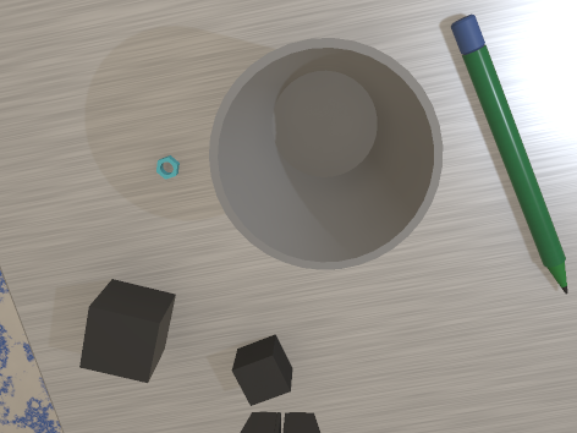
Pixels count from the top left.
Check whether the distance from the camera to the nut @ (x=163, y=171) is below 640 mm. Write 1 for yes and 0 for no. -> 1
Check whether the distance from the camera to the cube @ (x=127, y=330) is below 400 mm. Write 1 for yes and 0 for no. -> 1
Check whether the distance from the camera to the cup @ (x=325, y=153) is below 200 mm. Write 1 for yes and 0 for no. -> 0
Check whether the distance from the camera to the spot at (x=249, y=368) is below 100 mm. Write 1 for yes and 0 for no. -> 0
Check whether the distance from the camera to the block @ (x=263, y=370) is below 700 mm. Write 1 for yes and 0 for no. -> 1
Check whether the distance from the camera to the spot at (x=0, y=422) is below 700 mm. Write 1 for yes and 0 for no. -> 0
